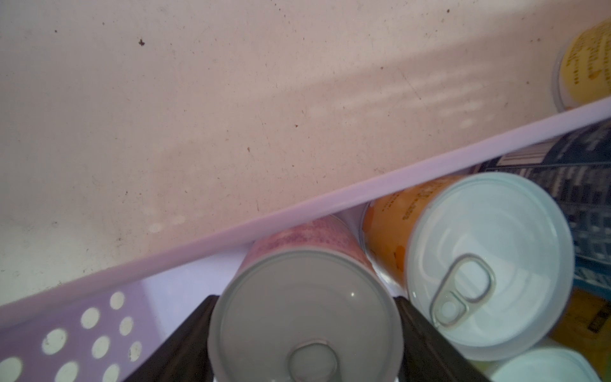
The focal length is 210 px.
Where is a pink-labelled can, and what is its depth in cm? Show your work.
Pixel: (306, 321)
Opposite edges: (219, 298), (392, 298)
Apparent size = 392 - 219 = 173 px
True size ≈ 5.6 cm
Depth = focal length × true size / apparent size = 210 × 5.6 / 173 = 6.8 cm
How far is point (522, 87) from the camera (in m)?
0.15
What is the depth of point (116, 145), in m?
0.14
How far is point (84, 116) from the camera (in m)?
0.14
